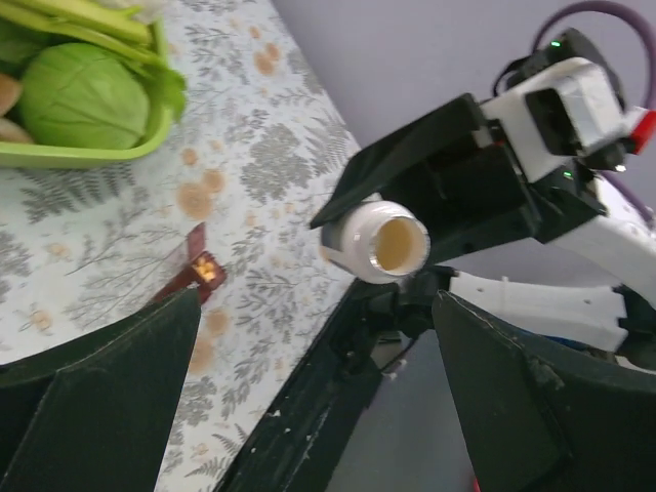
How wide does the bottle at x=379, y=243 measure?
~5.4 centimetres
How far into the scene is the bottle at x=379, y=243, counting from the camera?
~23.1 centimetres
